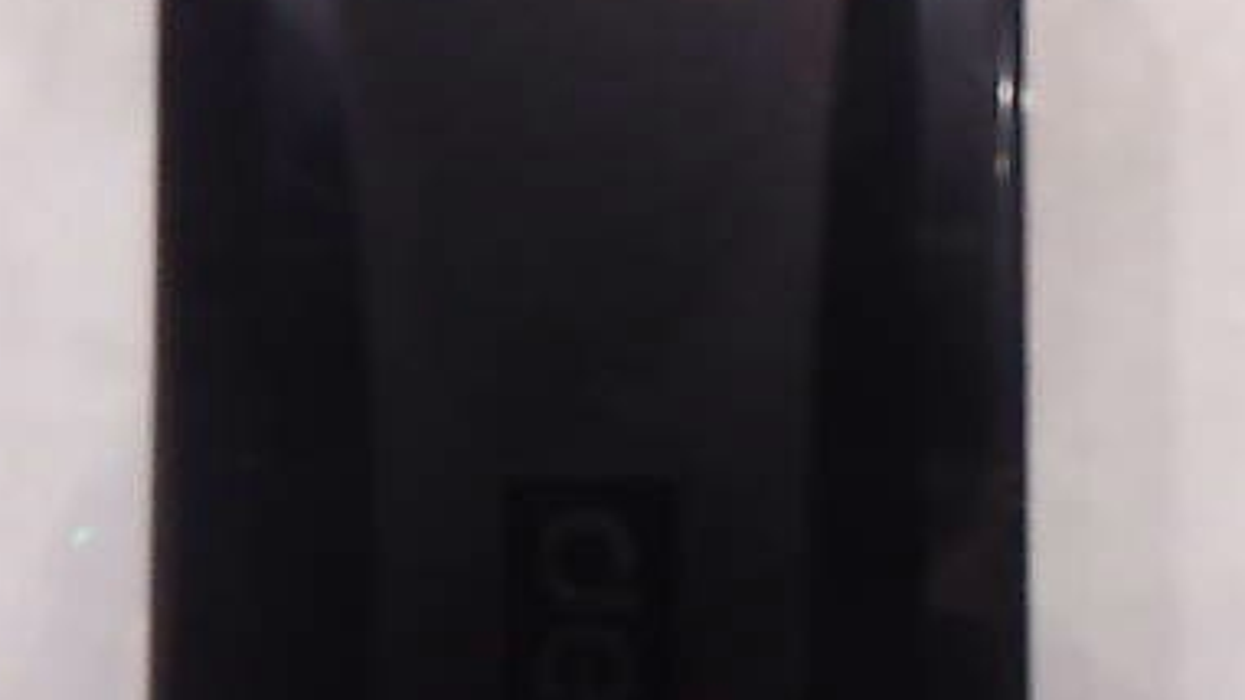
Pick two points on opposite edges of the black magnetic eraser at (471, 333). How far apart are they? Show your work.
Actual size ≈ 4.7 cm
Edges: (161, 333), (1021, 333)
Apparent size = 1021 − 161 = 860 px
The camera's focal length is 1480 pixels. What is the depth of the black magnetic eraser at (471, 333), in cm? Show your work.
Depth = focal length × actual size ÷ apparent size = 1480 × 4.7 ÷ 860 = 8.1 cm
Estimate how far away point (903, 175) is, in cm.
8.1
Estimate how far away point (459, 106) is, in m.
0.08
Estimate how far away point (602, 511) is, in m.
0.08
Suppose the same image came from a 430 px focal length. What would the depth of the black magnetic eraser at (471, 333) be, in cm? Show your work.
Depth = focal length × actual size ÷ apparent size = 430 × 4.7 ÷ 860 = 2.4 cm
